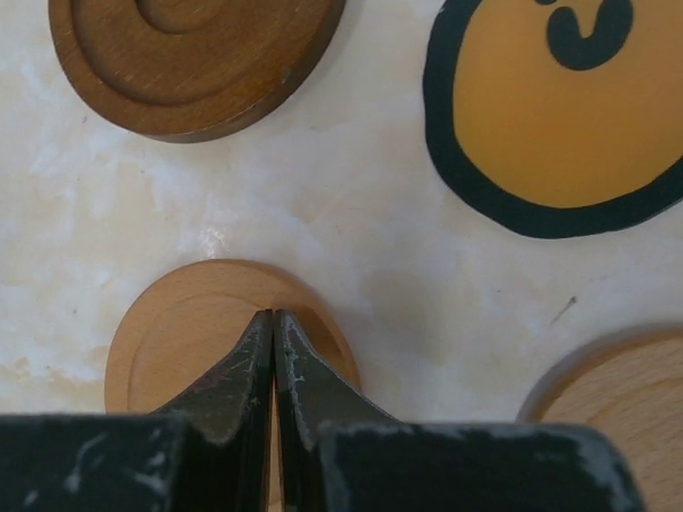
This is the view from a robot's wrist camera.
Which object, the spot at pixel (186, 166) or the spot at pixel (594, 320), has more distance to the camera? The spot at pixel (186, 166).
Give the depth of the spot at pixel (139, 102) relative to the camera. About 16.2 centimeters.
Looking at this photo, what's the depth of the spot at pixel (567, 387)? About 13.5 centimeters.
Tell me the distance from the viewpoint to the spot at pixel (218, 167). About 16.4 centimeters.
How far from the camera would you say the spot at pixel (373, 337) is? About 15.2 centimeters.
How far is the spot at pixel (354, 330) from me, looking through this camera? About 15.3 centimeters.
How far off is the spot at pixel (186, 166) from the spot at pixel (139, 102)? About 2.7 centimeters.
